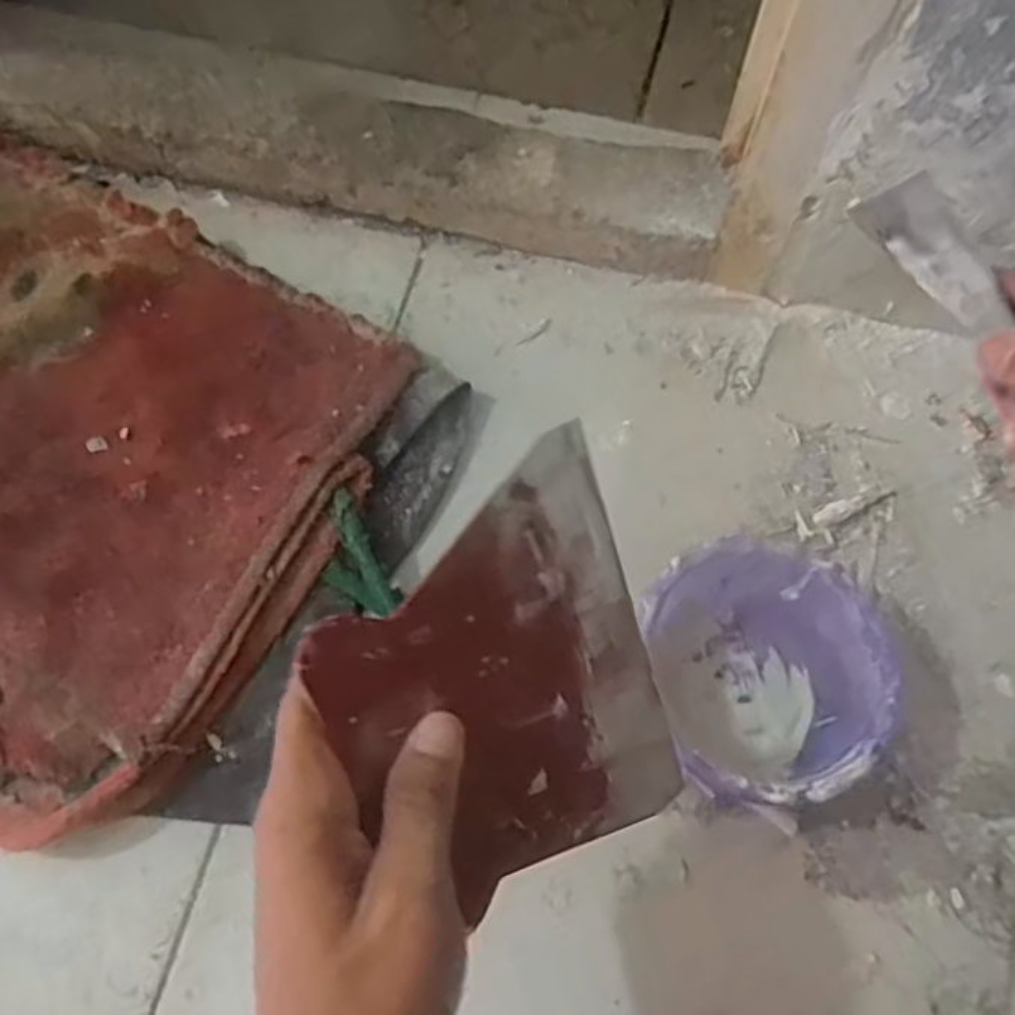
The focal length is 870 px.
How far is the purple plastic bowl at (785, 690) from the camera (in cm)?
45.2
